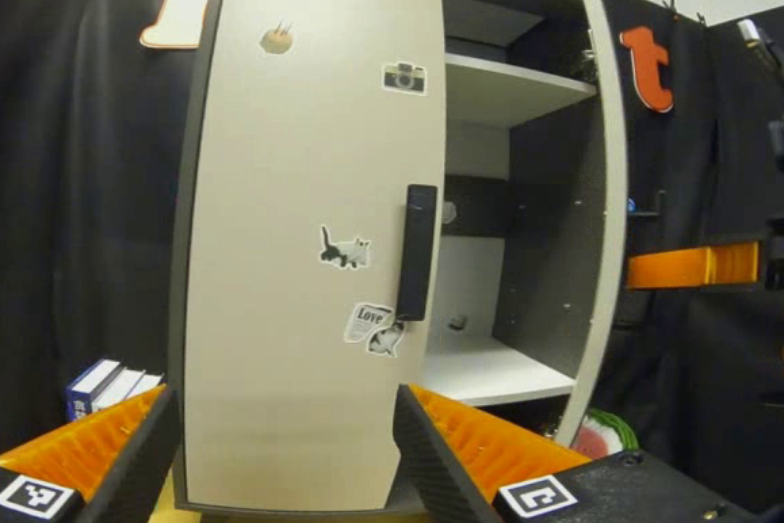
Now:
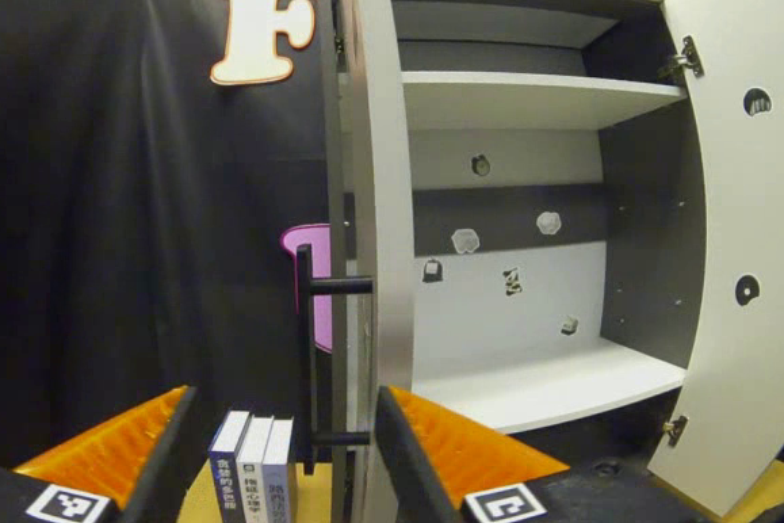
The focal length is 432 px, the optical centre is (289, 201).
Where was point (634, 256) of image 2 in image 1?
[527, 255]
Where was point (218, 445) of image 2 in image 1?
[79, 385]
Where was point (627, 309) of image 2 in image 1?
[518, 310]
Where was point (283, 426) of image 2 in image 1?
[151, 380]
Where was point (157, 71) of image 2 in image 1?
[95, 29]
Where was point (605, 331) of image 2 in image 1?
[496, 330]
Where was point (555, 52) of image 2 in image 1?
[479, 47]
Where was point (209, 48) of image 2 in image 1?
[145, 12]
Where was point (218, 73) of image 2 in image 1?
[147, 36]
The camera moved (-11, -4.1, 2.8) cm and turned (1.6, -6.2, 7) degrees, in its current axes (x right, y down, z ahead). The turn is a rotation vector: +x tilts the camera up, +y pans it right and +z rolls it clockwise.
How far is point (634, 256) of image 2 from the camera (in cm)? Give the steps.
Match in image 1: (527, 255)
Lens distortion: too large to triangulate
Estimated depth ≈ 55.7 cm
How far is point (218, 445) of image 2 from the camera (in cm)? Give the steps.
Match in image 1: (79, 385)
Lens distortion: too large to triangulate
Estimated depth ≈ 51.3 cm
